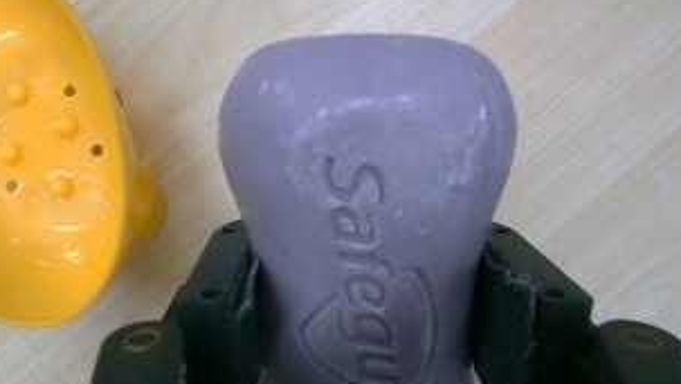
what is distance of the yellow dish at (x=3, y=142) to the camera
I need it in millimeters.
It's roughly 164 mm from the lens.
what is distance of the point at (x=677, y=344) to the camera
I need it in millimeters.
It's roughly 66 mm from the lens.
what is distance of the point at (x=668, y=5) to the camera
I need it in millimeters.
It's roughly 218 mm from the lens.
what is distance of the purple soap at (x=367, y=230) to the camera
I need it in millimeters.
It's roughly 73 mm from the lens.
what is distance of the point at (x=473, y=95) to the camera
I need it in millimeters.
It's roughly 74 mm from the lens.
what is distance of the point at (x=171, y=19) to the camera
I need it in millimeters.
It's roughly 199 mm from the lens.
